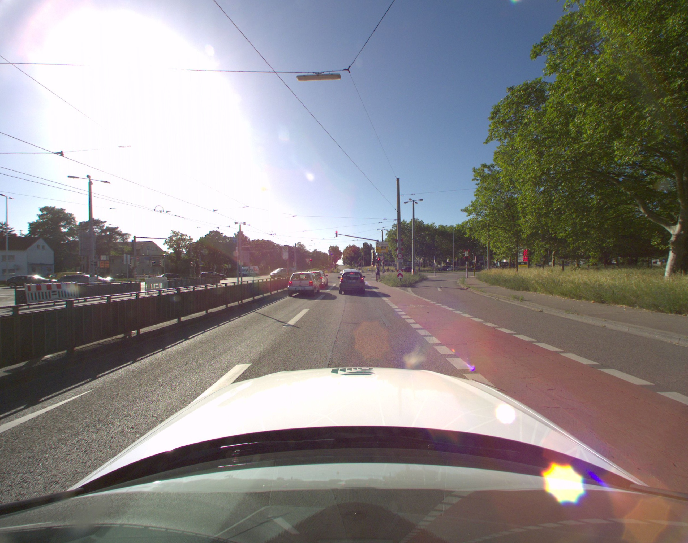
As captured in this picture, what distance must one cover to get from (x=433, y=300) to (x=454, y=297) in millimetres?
2135

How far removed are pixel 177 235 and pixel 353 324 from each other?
83.8 meters

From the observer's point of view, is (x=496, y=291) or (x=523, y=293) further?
(x=496, y=291)

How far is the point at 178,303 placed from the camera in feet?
24.3

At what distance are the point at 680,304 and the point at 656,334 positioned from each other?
3111mm

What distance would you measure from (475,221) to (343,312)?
2744cm

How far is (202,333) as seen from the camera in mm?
6445

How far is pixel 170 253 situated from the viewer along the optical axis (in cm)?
7522

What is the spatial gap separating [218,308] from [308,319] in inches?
169

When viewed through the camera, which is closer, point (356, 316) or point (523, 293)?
point (356, 316)

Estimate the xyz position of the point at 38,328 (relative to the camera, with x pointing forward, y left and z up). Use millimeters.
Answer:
(4112, 4954, -916)

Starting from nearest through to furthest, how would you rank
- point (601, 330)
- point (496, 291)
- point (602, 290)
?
point (601, 330), point (602, 290), point (496, 291)

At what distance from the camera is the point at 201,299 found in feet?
28.2

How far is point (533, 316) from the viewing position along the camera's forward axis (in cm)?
816

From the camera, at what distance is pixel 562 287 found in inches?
459

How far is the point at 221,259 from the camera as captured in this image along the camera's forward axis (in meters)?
74.7

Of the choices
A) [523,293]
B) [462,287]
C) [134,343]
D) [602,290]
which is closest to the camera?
[134,343]

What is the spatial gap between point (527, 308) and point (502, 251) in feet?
82.6

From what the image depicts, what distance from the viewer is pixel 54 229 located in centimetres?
6649

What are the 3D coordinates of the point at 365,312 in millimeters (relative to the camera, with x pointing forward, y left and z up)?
(9401, -591, -1521)

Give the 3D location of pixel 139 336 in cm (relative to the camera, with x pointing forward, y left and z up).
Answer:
(581, 472, -148)

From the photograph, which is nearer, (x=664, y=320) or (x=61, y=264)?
(x=664, y=320)

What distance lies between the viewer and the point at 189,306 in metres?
7.96
